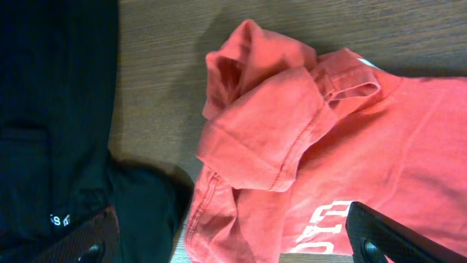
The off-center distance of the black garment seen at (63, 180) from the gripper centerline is 21.1 cm to the left.
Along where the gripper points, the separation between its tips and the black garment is 16.4 cm.
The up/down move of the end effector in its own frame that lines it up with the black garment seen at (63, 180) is 11.0 cm down.
